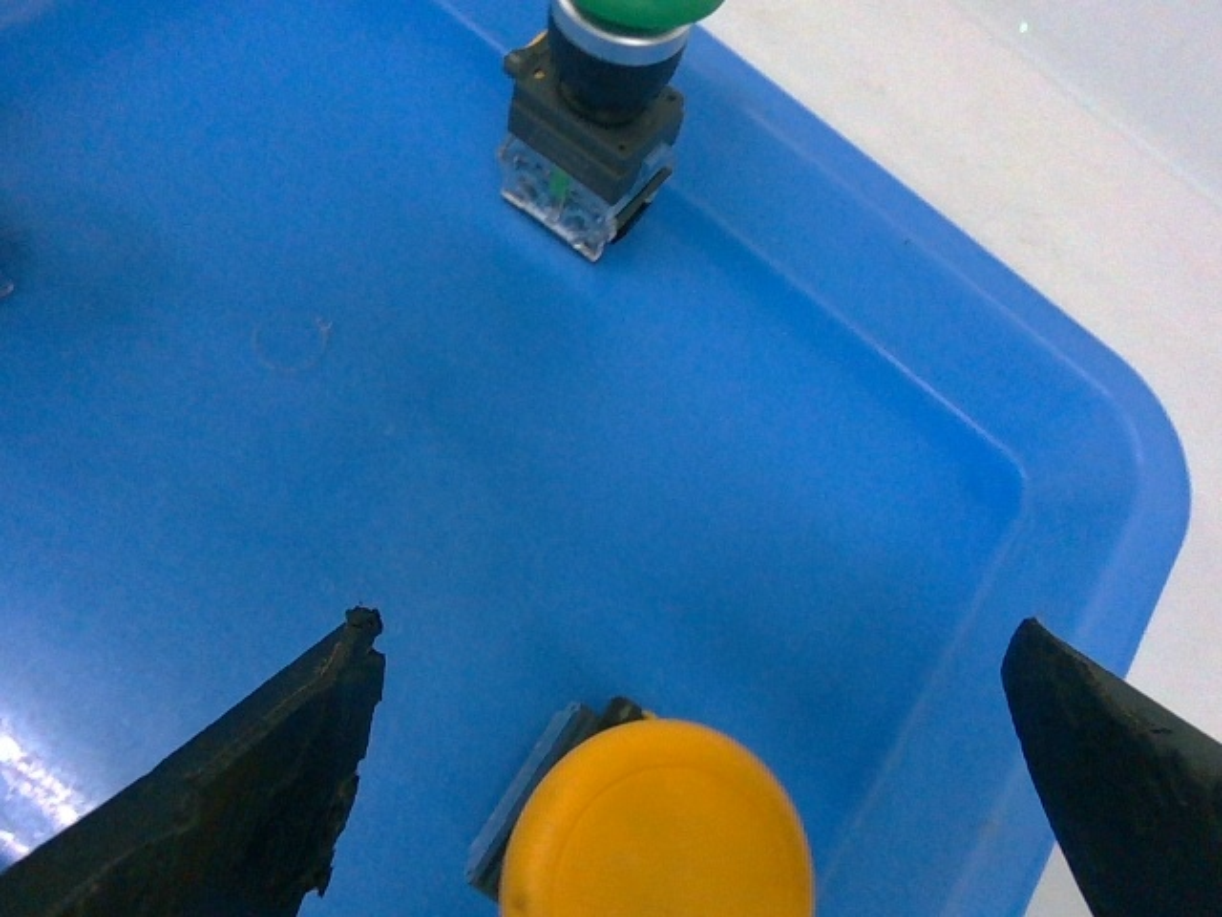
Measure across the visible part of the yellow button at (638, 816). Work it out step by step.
Real size ≈ 3.5 cm
Opposite edges: (520, 816), (797, 816)
Size in pixels = 797 - 520 = 277 px
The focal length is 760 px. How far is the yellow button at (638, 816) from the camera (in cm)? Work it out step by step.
Depth = focal length * real size / size in pixels = 760 * 3.5 / 277 = 9.6 cm
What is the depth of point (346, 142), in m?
0.201
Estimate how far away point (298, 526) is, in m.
0.165
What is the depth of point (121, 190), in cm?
18.3
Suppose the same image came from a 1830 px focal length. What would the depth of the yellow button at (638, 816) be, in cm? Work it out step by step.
Depth = focal length * real size / size in pixels = 1830 * 3.5 / 277 = 23.1 cm
